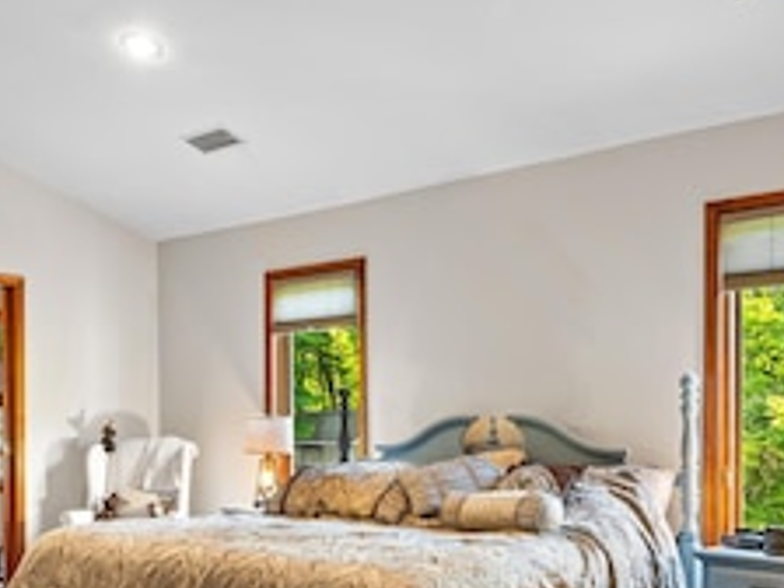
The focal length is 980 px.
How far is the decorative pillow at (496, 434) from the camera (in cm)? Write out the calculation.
Edges: (461, 437), (524, 436)
Actual size ≈ 33.6 cm
Apparent size = √((524 − 461)² + (437 − 436)²) = 63 px
Depth = focal length × actual size ÷ apparent size = 980 × 33.6 ÷ 63 = 522.7 cm
